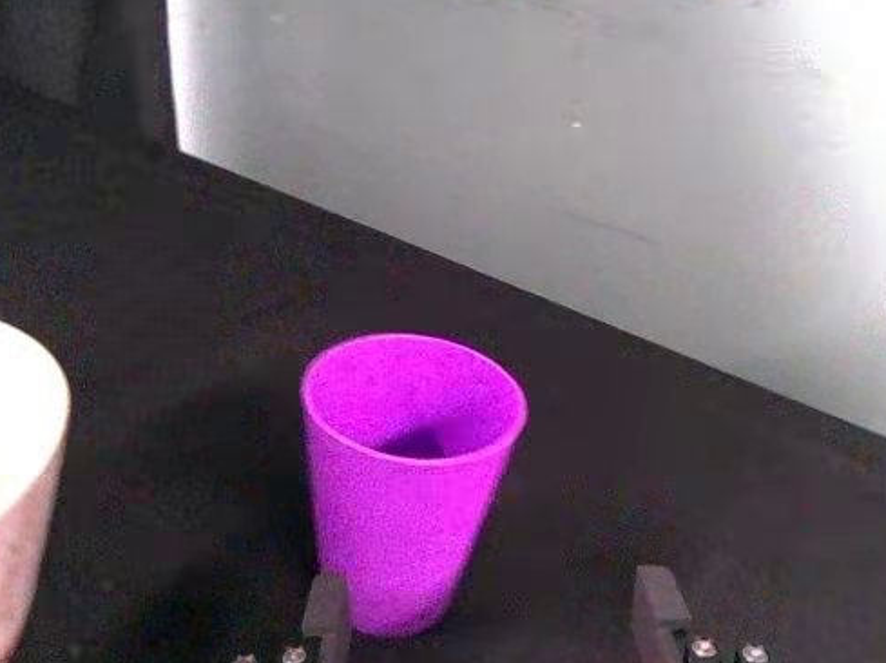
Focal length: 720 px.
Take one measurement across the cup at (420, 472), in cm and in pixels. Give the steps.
Real span ≈ 9.7 cm
Endpoints: (407, 334), (435, 619)
Span in pixels = √((435 - 407)² + (619 - 334)²) = 286 px
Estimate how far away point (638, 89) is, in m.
0.666
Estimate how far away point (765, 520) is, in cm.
31.4
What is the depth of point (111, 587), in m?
0.241
